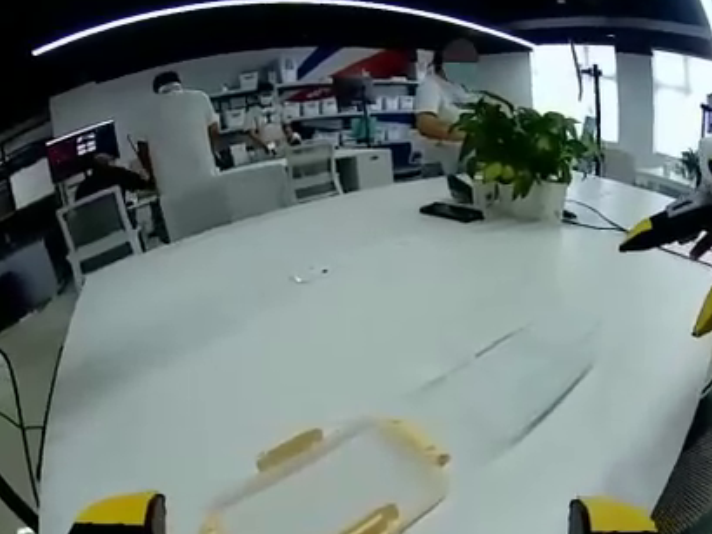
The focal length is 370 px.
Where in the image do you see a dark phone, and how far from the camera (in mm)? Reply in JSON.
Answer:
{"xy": [450, 214], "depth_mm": 909}

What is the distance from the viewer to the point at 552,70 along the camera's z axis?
491.8 cm

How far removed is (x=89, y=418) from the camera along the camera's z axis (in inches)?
13.21

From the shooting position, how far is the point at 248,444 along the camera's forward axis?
29.7 cm

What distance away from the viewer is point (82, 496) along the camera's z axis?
22.9 centimetres

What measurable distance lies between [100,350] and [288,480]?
0.431 meters

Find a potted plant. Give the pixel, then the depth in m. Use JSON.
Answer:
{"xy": [523, 153], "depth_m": 0.805}

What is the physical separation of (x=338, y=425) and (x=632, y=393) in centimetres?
31.2

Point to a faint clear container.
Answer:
(516, 388)

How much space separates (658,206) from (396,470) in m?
1.534

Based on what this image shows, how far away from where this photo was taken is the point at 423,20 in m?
5.106

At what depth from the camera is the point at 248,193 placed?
1.190 meters

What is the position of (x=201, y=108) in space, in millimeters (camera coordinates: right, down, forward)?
(-1068, -1145, 2255)

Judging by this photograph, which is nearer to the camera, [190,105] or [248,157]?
[190,105]

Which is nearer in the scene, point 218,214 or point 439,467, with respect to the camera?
point 439,467

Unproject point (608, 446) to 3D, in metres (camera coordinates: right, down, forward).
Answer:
(0.224, 0.148, 0.240)

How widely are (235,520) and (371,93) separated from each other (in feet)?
16.726

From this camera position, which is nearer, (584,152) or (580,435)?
(580,435)

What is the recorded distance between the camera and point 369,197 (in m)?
1.228

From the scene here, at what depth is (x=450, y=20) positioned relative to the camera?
4.686m

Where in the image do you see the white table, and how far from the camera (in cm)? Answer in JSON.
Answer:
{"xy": [342, 319], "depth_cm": 49.0}

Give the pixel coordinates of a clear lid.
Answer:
(324, 510)
